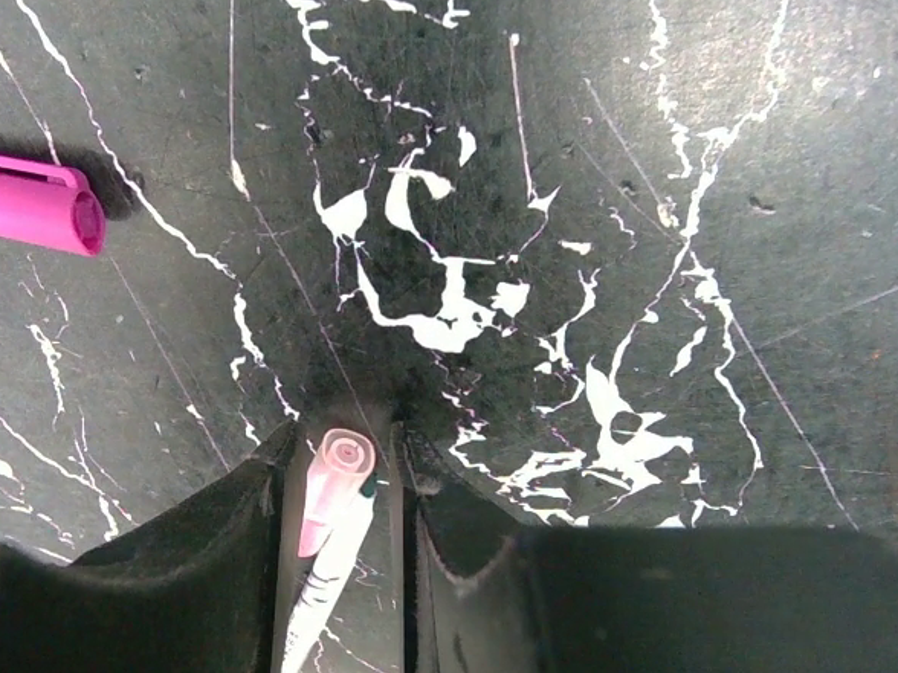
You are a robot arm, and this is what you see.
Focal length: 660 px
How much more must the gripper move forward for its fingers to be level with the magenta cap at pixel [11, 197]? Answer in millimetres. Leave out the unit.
12

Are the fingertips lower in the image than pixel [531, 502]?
no

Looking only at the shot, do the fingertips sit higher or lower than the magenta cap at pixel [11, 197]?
lower

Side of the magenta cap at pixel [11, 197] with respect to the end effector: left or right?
left

